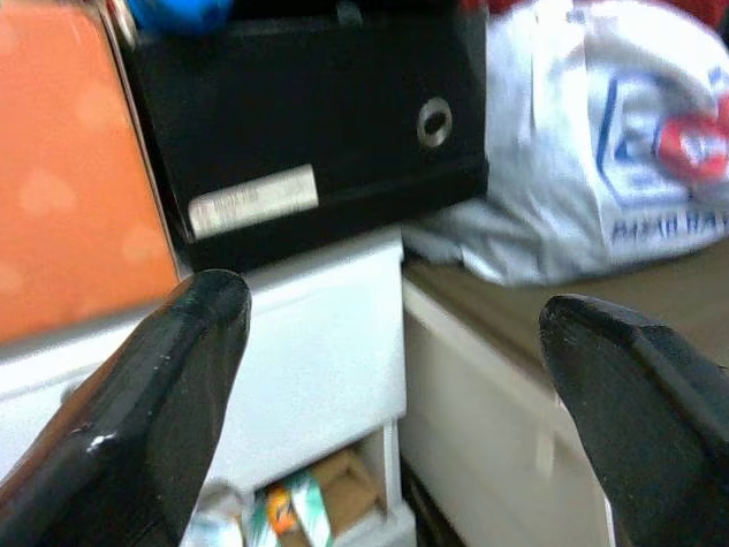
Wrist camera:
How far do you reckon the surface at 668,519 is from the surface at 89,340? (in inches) 10.9 inches.
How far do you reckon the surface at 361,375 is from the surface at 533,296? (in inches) 6.0 inches.
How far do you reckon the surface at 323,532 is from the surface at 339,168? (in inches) 13.4 inches.
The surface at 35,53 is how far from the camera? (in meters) 0.196 meters.
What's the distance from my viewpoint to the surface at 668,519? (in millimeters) 63 millimeters.
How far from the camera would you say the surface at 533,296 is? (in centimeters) 36.7 centimeters.
